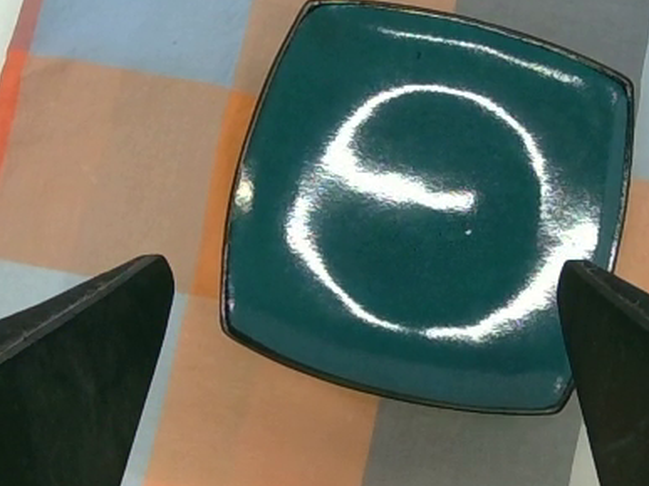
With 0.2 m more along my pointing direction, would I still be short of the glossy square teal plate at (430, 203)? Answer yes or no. no
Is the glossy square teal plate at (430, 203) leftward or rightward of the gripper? right
